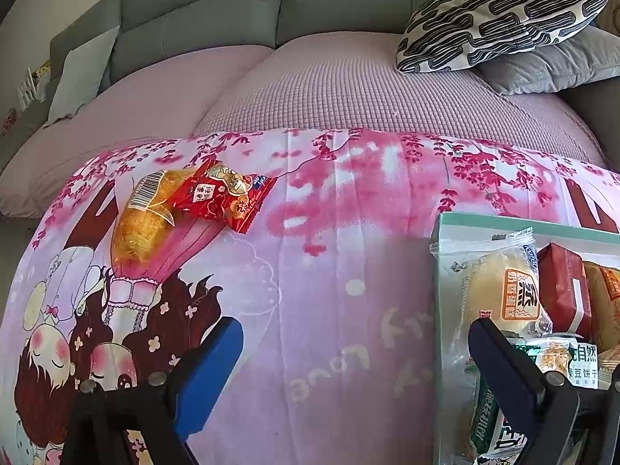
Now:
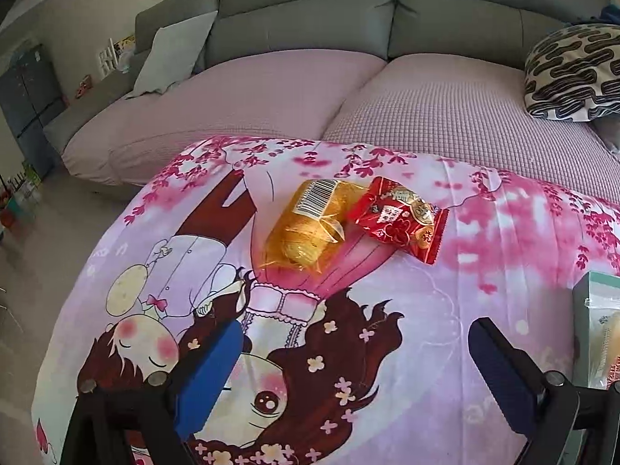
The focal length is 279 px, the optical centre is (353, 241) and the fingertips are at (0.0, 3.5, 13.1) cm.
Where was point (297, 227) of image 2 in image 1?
[129, 220]
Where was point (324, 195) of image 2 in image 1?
[152, 187]
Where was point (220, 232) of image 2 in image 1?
[91, 239]
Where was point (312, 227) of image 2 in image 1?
[140, 217]
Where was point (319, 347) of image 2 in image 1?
[156, 328]
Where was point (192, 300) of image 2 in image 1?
[73, 303]
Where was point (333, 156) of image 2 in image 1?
[188, 150]
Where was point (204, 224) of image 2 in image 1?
[82, 234]
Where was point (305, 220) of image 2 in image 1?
[134, 212]
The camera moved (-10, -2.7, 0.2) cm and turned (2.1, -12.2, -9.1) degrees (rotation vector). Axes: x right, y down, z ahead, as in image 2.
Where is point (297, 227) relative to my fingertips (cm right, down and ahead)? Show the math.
Match in image 1: (129, 220)
Lens distortion: too large to triangulate
Depth ~ 21.6 cm
Right of the camera ~ -4.5 cm
Down from the camera ~ -1.1 cm
Offset = (right, down, depth) - fingertips = (-4.5, -1.1, 21.6) - (0.0, 3.5, 13.1) = (-4.5, -4.6, 8.5) cm
Between the fingers? no
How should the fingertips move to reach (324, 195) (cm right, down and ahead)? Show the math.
Match in image 1: (152, 187)
Lens distortion: too large to triangulate
Depth ~ 23.5 cm
Right of the camera = (x - centre x) * depth / focal length = (324 - 353) * 23.5 / 279 = -2.4 cm
Down from the camera = (y - centre y) * depth / focal length = (195 - 241) * 23.5 / 279 = -3.9 cm
Offset = (right, down, depth) - fingertips = (-2.4, -3.9, 23.5) - (0.0, 3.5, 13.1) = (-2.4, -7.4, 10.4) cm
Between the fingers? no
